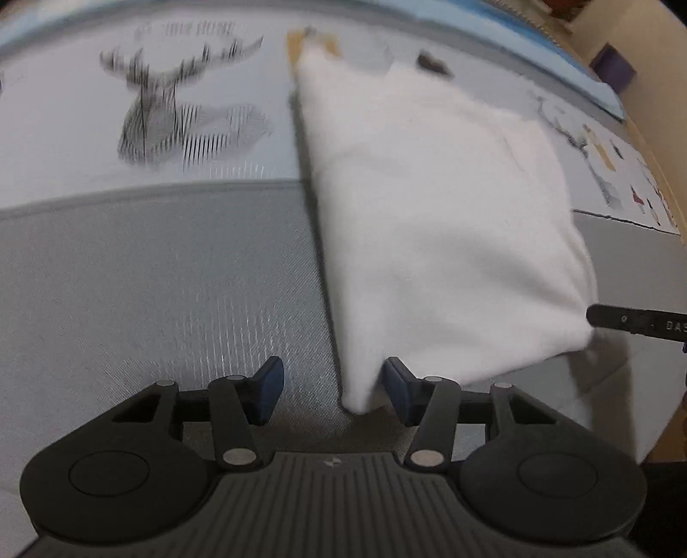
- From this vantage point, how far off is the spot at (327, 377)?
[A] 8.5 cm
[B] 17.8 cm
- B
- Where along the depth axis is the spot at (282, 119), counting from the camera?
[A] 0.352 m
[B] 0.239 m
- B
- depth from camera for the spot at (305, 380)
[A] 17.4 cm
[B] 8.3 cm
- A
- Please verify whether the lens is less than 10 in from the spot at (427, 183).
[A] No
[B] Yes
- B
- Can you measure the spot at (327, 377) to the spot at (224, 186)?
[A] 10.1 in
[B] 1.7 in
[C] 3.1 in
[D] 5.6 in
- D
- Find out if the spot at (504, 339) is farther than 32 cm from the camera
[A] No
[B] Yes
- A
